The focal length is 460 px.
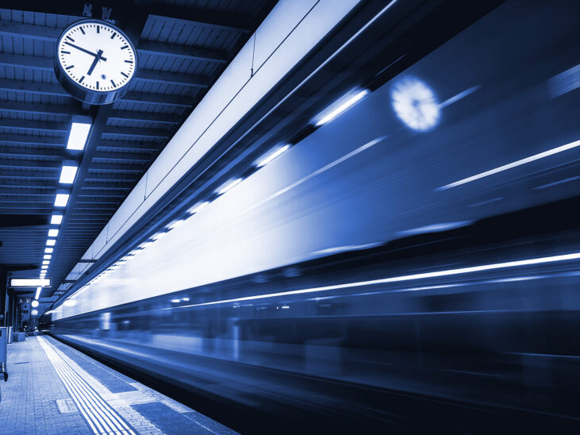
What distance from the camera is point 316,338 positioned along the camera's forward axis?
2.62 meters

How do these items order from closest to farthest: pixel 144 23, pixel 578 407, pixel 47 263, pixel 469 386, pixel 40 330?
pixel 578 407
pixel 469 386
pixel 144 23
pixel 47 263
pixel 40 330

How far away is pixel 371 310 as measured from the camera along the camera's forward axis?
7.15 feet

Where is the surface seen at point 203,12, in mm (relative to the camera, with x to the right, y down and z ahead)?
(-963, -2291, 5183)

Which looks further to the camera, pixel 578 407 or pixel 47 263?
pixel 47 263

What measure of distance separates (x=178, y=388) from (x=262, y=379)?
6.72 ft

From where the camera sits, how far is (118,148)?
901cm

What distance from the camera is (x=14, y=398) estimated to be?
583 cm

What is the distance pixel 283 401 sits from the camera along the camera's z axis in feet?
9.42

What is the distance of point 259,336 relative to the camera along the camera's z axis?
3243 mm

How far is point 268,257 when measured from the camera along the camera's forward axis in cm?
323

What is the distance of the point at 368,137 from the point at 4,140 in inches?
336

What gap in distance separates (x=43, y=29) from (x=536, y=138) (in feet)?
18.6

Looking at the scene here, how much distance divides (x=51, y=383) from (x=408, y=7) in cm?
724

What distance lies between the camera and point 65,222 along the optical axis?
14.6 m

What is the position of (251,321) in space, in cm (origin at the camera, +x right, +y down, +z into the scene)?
(-27, 76, 336)

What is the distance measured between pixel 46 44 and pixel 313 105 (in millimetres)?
4529

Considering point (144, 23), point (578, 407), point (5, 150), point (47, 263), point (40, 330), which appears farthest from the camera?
point (40, 330)

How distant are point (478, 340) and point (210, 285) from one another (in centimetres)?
293

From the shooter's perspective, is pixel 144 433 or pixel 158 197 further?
pixel 158 197

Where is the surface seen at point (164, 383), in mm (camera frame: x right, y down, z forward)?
(-1463, 1943, 5434)

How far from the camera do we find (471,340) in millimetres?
1656

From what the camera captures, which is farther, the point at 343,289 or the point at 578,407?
the point at 343,289
